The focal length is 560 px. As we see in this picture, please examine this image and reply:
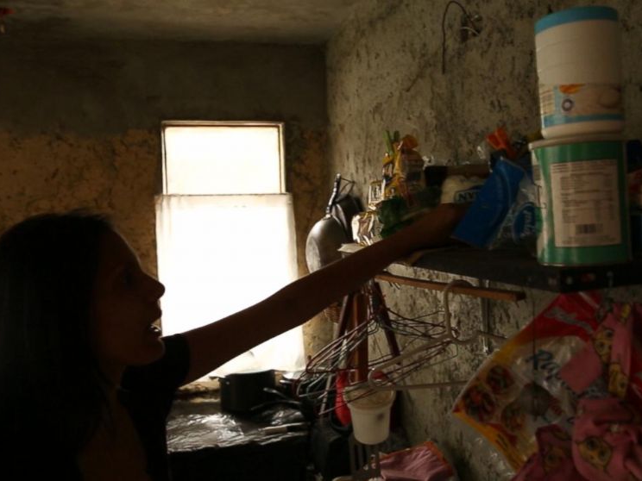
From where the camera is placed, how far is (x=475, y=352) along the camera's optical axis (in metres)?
1.48

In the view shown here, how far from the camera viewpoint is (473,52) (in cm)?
144

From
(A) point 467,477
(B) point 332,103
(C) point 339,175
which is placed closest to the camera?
(A) point 467,477

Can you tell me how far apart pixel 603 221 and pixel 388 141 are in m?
0.78

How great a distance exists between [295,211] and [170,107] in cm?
82

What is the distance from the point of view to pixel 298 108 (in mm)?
2970

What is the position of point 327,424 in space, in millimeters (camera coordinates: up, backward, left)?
(-707, -2162, -25)

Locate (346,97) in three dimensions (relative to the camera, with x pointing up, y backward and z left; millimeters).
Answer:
(664, -2618, -119)

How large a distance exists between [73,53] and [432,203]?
236 cm

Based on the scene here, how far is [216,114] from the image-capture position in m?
2.88

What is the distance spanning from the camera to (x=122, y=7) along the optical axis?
239cm

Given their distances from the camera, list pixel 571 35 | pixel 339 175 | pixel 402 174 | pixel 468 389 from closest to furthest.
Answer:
pixel 571 35, pixel 468 389, pixel 402 174, pixel 339 175

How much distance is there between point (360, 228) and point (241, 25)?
5.19 feet

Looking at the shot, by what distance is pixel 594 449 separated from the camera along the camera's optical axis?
0.62 m

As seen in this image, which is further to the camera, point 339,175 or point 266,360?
point 266,360

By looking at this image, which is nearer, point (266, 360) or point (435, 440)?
point (435, 440)

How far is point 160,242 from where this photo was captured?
2.77m

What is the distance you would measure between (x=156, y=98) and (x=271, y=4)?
2.61ft

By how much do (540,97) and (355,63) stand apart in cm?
192

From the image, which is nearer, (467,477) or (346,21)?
(467,477)

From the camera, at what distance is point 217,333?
1.21m

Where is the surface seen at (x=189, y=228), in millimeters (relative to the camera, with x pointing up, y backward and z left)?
(62, -2796, 652)

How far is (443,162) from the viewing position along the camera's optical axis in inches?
64.4
